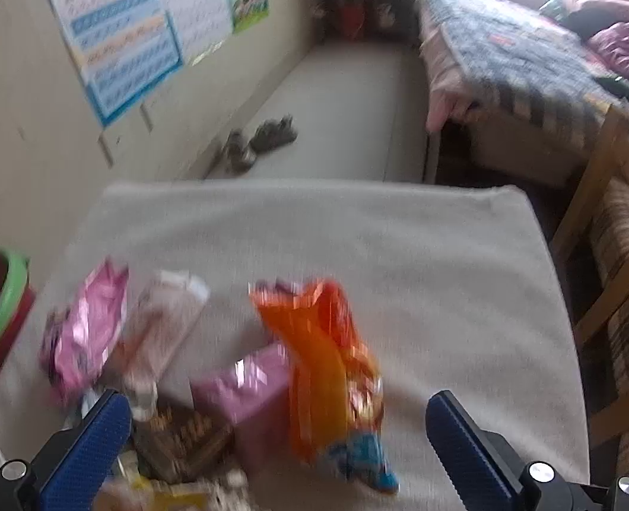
Please determine how far apart the patterned quilt at (515, 43) and the orange bag at (320, 363) are. (in cm) No need to be exact.
Answer:
About 100 centimetres.
What is the distance between the pale grey cloth at (397, 262) and the lilac box at (248, 399), measured point to point? (in cm) No need to be exact.
Answer:
About 18 centimetres.
how far between the point at (372, 200) and the pink packet at (88, 333)
(in cm) No need to be exact.
Answer:
About 29 centimetres.
If you measured straight from the point at (325, 354) to the point at (555, 316) with a ruler, what would you get? (in cm) No need to be exact.
Answer:
About 22 centimetres.
Which of the point at (275, 116) and the orange bag at (320, 363) is at the greater distance from the camera?
Answer:
The point at (275, 116).
What's the difference between how far the patterned quilt at (515, 43) is and how far the lilac box at (248, 399) is from the camera? (in cm) No need to be exact.
Answer:
About 54 centimetres.
Range to the pink packet at (88, 333)? (in cm) No need to be exact.
Answer:
About 23 centimetres.
Is the separation between the pale grey cloth at (397, 262) and the camera under 10 centimetres? Yes or no?
Answer:
No.
